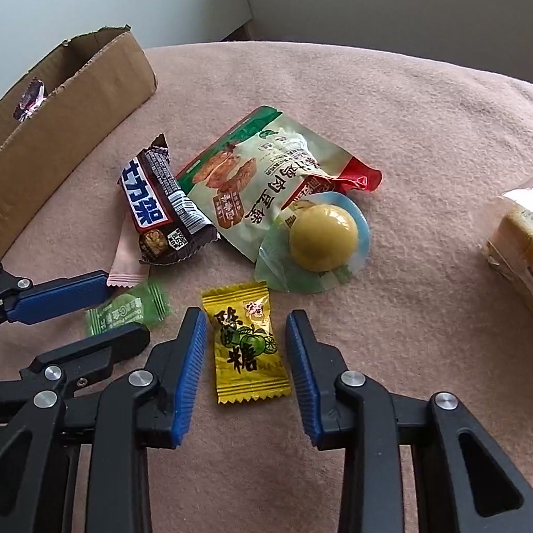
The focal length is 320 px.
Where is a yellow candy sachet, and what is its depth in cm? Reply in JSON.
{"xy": [250, 369], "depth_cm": 11.6}
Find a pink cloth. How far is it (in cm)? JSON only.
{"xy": [244, 504], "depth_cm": 9.0}
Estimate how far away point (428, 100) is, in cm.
16.3
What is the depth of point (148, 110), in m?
0.24
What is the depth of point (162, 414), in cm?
6.9
